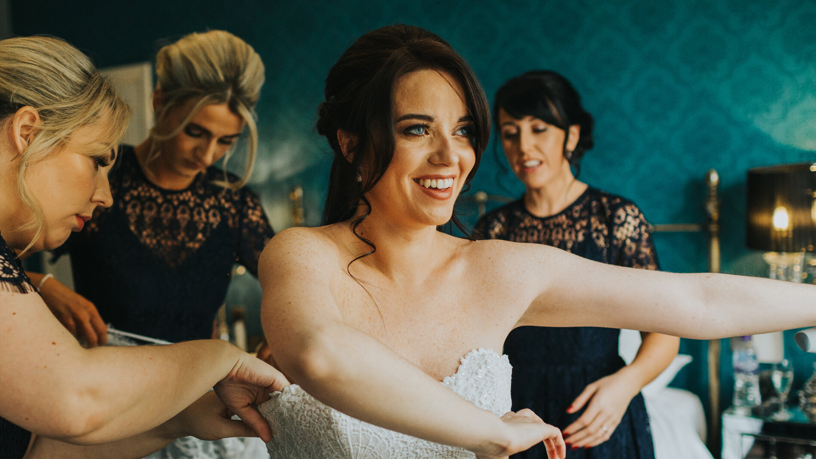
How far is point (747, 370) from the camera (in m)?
3.090
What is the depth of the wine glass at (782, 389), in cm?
300.2
